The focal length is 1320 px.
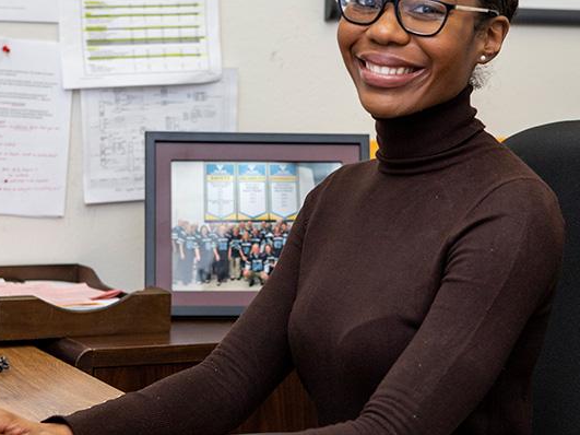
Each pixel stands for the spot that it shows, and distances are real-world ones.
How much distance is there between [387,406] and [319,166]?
1055 mm

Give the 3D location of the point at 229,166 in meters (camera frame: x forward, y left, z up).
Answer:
(2.19, 0.10, 0.08)

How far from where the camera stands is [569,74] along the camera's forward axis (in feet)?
8.46

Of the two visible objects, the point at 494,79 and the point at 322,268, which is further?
the point at 494,79

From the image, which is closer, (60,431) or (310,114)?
(60,431)

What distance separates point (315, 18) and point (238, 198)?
41cm

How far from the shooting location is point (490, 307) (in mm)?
1269

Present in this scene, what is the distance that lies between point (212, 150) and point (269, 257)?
20cm

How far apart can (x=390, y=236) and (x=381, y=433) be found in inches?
11.7

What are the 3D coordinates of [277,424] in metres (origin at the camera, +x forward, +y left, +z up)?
(2.00, 0.02, -0.31)

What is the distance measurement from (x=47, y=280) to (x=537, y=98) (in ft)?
3.31

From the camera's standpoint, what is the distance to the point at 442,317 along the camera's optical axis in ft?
4.15

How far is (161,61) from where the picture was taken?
2.26 metres

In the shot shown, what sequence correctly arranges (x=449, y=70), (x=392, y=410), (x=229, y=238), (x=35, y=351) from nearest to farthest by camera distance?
1. (x=392, y=410)
2. (x=449, y=70)
3. (x=35, y=351)
4. (x=229, y=238)

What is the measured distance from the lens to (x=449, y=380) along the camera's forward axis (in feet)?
4.03

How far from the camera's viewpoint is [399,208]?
4.79 ft

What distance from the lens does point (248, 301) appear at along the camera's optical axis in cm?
215

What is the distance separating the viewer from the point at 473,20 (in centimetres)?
146

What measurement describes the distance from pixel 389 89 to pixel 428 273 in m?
0.24

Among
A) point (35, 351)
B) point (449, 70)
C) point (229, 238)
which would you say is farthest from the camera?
point (229, 238)

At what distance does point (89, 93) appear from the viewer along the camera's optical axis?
87.6 inches

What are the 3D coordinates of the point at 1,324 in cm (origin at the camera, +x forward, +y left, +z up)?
(186, 40, -15)

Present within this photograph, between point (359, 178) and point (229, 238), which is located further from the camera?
point (229, 238)
